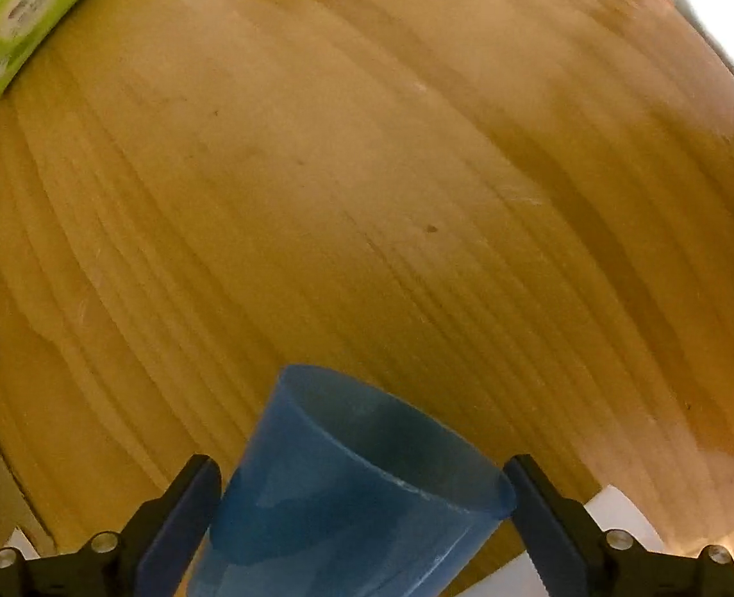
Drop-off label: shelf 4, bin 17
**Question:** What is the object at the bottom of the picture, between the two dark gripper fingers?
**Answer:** A blue cup

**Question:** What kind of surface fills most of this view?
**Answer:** It's a warm brown wooden surface with visible grain.

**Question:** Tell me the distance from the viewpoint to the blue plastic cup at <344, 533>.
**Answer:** 7.3 centimeters.

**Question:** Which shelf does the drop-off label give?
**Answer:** The label gives shelf 4.

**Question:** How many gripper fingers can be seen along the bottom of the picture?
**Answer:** Two

